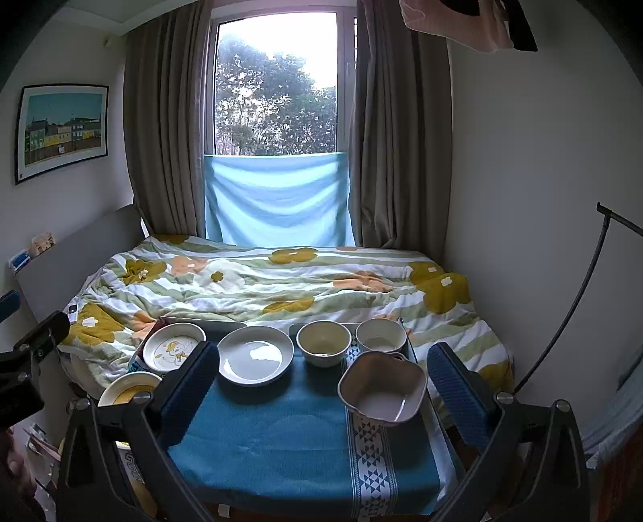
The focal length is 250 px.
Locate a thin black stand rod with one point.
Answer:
(565, 322)

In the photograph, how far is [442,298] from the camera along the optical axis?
0.928 m

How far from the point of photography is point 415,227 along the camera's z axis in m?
1.508

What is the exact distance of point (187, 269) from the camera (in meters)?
1.219

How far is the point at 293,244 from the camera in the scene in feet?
5.719

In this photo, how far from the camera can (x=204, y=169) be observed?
1.462 m

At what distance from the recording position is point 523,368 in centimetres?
69.4

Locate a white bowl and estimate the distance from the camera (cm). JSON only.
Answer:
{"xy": [381, 335], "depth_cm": 55.6}

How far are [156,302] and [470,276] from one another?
5.266 feet

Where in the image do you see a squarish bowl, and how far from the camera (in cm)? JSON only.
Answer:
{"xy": [381, 387], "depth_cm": 44.8}

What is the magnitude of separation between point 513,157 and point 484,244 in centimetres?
47.3

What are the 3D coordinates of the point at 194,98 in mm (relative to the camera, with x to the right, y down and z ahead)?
(-798, -1090, 1093)

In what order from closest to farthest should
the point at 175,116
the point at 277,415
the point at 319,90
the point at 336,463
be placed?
1. the point at 336,463
2. the point at 277,415
3. the point at 175,116
4. the point at 319,90

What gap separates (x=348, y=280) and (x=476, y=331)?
0.628 metres

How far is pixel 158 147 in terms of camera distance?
3.969ft

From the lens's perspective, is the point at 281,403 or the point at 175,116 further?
the point at 175,116

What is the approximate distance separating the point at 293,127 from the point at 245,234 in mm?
830

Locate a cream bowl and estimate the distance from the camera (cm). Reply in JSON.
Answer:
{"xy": [323, 341], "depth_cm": 55.2}

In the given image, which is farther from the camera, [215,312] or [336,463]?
[215,312]

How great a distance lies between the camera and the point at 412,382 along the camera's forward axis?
42.0cm

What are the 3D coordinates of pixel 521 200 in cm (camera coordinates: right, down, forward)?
(83.2, -30.5, 75.0)
